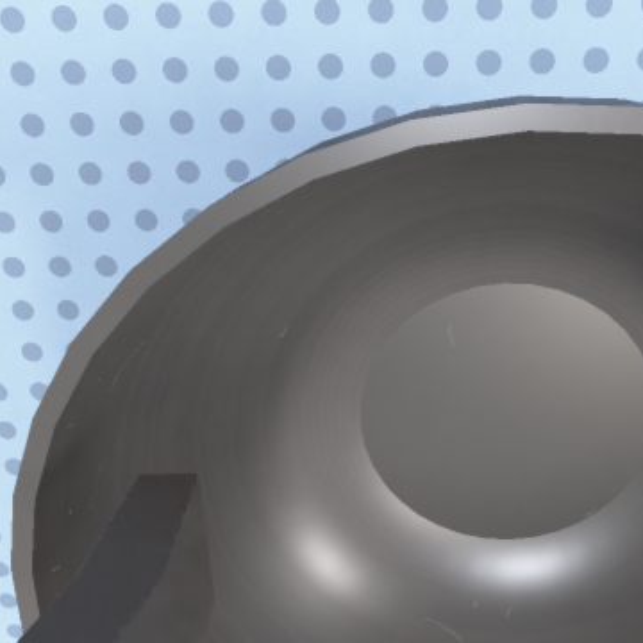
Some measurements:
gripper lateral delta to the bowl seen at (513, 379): right: 1 centimetre
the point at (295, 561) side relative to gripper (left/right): left
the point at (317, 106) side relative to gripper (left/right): left
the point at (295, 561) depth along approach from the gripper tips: 5 centimetres
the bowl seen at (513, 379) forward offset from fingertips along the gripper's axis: 6 centimetres
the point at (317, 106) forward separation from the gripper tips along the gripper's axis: 6 centimetres
